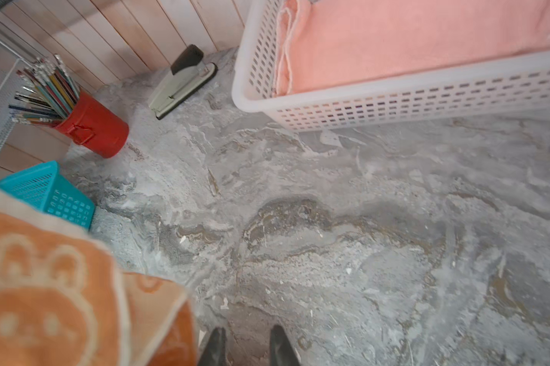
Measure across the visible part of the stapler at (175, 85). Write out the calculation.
Actual size ≈ 13.7 cm
Endpoints: (151, 110), (202, 60)
Apparent size = √((202 - 151)² + (110 - 60)²) = 71 px
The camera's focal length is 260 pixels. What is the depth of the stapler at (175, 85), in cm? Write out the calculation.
Distance from the camera = focal length × actual size / apparent size = 260 × 13.7 / 71 = 50.2 cm
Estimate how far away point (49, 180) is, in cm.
44.5
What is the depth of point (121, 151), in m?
0.561
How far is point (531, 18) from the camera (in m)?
0.238
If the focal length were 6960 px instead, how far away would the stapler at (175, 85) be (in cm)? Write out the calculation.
Distance from the camera = focal length × actual size / apparent size = 6960 × 13.7 / 71 = 1343.0 cm
